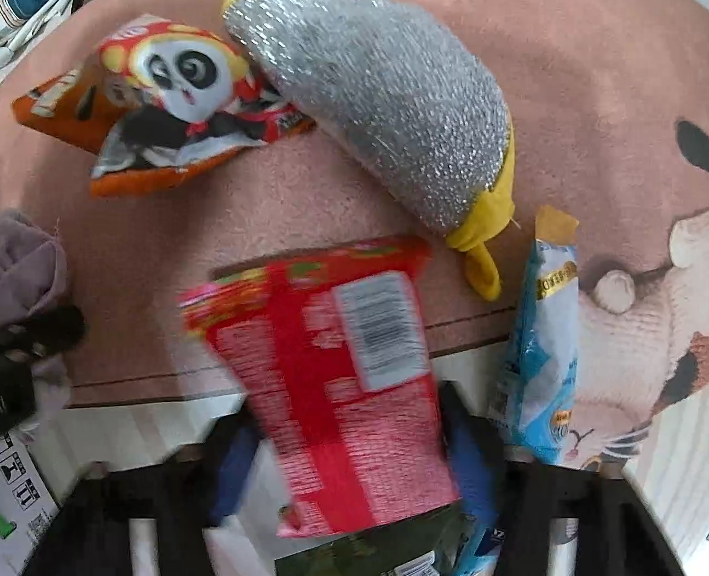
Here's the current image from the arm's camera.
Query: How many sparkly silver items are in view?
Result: One
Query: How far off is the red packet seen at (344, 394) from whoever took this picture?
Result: 10.0 cm
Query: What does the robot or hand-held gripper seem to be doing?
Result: Picking up a packet
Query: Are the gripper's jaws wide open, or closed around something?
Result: Closed around something
